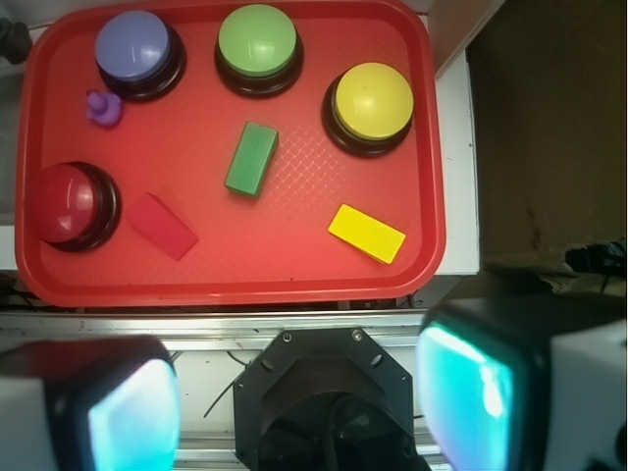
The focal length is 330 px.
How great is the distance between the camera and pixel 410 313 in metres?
0.299

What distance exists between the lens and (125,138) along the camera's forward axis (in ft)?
1.004

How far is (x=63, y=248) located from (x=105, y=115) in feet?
0.425

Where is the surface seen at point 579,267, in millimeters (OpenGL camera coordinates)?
(279, -27, -299)

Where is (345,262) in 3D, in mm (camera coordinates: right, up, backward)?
(45, -21, -308)

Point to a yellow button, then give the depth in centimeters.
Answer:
(369,102), 28.2 centimeters

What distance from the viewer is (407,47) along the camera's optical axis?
1.062 feet

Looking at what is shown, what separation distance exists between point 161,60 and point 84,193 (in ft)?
0.451

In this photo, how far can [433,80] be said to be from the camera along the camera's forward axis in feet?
1.020

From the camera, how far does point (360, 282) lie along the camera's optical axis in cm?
30.5

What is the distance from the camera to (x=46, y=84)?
30.5cm

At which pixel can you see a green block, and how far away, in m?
(251,160), 0.283 m

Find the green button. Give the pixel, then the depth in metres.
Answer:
(257, 43), 0.282 metres

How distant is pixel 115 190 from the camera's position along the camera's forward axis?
0.966 feet

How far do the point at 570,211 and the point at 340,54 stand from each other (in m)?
0.264

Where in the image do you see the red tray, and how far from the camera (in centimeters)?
[293, 266], 30.6 centimeters

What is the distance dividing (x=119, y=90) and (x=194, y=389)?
290mm

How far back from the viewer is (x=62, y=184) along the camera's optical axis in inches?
10.43

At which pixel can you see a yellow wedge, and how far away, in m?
[367,233], 0.296 m
